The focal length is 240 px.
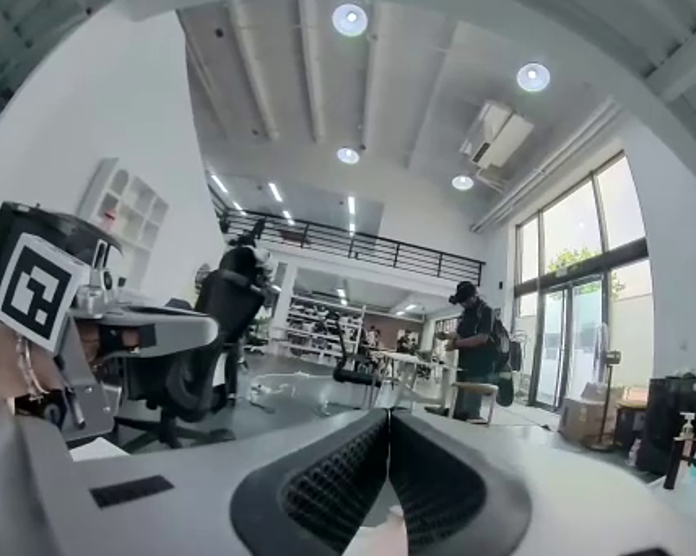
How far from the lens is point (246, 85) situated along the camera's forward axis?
541.5 centimetres

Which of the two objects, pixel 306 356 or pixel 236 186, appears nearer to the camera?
pixel 306 356

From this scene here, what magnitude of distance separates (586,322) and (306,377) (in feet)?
16.52

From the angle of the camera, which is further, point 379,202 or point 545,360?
point 379,202

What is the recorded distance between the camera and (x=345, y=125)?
6379 millimetres

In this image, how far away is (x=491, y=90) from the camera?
12.369 feet

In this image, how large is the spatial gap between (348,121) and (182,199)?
194.70 inches

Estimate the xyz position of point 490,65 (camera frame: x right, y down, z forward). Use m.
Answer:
(2.486, -4.085, 3.299)

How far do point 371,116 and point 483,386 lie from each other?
6.40 metres

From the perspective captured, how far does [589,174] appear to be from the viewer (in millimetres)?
3163

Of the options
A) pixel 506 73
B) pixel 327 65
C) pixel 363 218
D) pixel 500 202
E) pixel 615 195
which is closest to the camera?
pixel 615 195

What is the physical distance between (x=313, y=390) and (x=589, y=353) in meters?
4.49

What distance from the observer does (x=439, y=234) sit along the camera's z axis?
6.80 m

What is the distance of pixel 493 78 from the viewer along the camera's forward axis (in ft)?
11.56

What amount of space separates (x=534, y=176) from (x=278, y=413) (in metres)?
6.16

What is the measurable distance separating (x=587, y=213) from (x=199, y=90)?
975.6cm

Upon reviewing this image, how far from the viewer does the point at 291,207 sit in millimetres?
9024

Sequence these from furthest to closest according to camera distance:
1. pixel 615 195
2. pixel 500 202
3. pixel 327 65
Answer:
pixel 500 202 → pixel 327 65 → pixel 615 195

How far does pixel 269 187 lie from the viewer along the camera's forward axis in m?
8.26

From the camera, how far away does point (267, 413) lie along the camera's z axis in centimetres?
220.9

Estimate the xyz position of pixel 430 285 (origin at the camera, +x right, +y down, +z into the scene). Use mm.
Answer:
(2182, 194, 6295)

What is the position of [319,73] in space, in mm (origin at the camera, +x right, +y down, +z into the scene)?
(-848, -4831, 4970)

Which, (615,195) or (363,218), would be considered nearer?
(615,195)
